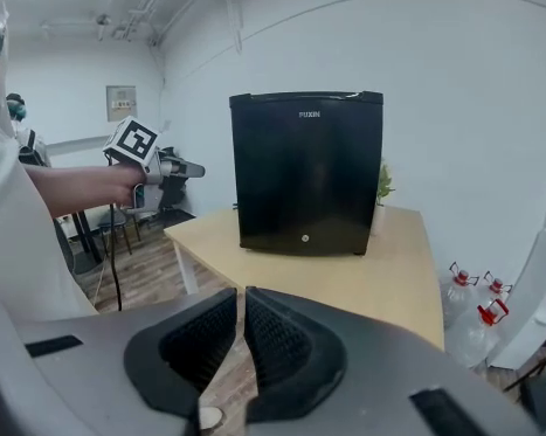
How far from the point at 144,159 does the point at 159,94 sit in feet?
9.676

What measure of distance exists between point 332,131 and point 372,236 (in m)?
0.463

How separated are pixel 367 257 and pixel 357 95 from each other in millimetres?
480

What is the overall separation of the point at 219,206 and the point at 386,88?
1879 millimetres

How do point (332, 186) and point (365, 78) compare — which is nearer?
point (332, 186)

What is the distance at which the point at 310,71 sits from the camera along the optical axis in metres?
1.017

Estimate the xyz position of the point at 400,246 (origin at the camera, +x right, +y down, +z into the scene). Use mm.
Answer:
(483, 110, 617)

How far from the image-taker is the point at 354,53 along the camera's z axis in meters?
0.826

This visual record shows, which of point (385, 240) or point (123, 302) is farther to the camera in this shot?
point (123, 302)

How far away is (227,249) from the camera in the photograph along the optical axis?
60.5 centimetres

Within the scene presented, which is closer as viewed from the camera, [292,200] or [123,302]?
[292,200]

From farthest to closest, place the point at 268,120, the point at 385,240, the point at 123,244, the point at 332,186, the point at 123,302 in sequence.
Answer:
the point at 123,244 → the point at 123,302 → the point at 385,240 → the point at 332,186 → the point at 268,120

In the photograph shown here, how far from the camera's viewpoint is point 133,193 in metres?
0.249

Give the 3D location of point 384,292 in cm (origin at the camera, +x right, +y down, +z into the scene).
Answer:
(28.9, 19.3, 41.9)

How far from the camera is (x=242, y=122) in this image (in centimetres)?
42.9

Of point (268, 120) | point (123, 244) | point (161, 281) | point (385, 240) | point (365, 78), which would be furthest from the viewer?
point (123, 244)

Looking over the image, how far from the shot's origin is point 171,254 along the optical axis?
5.683ft

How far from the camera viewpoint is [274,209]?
1.696ft

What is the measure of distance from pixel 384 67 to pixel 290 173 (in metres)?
1.029

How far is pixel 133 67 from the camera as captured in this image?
155.0 cm

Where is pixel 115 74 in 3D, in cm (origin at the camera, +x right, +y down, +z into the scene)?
(-211.0, -199.0, 139.1)

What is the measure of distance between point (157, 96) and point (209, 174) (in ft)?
5.549

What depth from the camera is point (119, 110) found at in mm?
1641
